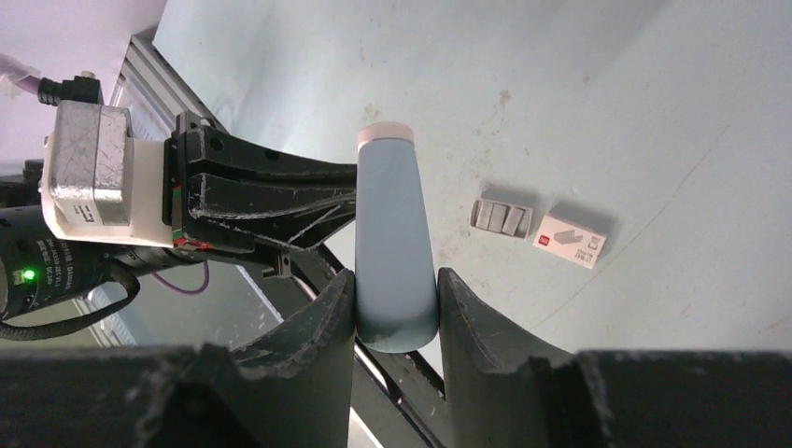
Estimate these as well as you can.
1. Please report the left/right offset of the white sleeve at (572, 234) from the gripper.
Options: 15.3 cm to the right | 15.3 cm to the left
15.3 cm to the right
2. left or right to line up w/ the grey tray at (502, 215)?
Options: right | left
right
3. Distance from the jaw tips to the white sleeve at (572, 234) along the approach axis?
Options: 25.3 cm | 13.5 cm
13.5 cm
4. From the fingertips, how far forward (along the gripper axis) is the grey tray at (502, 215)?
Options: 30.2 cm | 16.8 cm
16.8 cm
